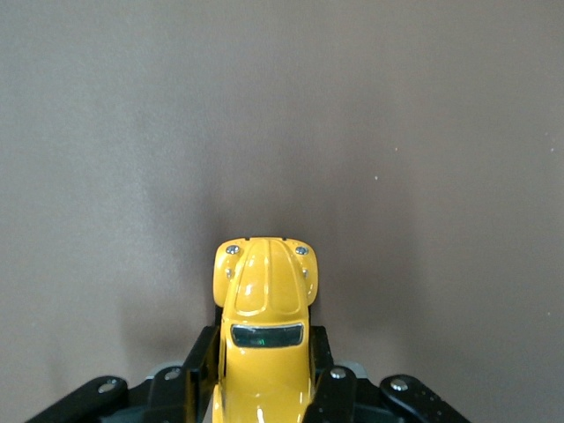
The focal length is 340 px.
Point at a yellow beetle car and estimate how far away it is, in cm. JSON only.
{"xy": [265, 277], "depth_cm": 14.2}
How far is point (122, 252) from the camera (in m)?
0.16
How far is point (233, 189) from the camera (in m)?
0.17
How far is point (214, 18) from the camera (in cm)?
16.3
